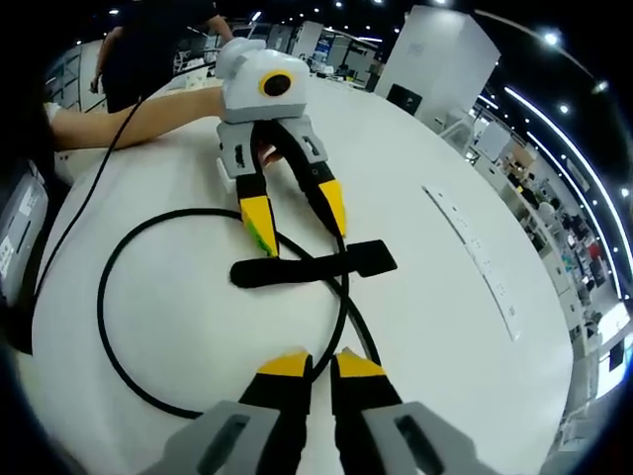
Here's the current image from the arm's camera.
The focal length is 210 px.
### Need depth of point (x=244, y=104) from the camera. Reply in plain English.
Seen from the camera, point (x=244, y=104) lies at a depth of 13.2 cm.

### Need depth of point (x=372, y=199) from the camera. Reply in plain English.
Seen from the camera, point (x=372, y=199) lies at a depth of 24.6 cm.

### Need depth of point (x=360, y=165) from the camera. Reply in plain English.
Seen from the camera, point (x=360, y=165) lies at a depth of 29.2 cm.

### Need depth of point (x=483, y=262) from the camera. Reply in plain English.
Seen from the camera, point (x=483, y=262) lies at a depth of 24.6 cm.

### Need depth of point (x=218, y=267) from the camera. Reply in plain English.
Seen from the camera, point (x=218, y=267) lies at a depth of 14.2 cm.

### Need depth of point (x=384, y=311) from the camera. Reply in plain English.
Seen from the camera, point (x=384, y=311) lies at a depth of 15.9 cm.

